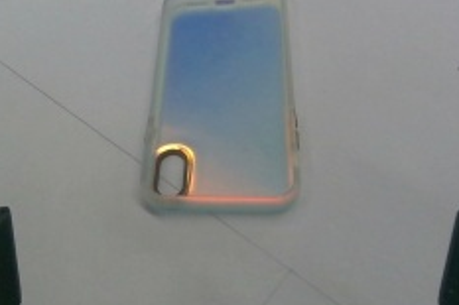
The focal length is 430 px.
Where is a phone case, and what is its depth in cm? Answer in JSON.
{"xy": [221, 136], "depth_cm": 22.2}
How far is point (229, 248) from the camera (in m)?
0.19
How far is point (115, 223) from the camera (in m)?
0.21
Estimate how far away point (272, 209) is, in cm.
20.0
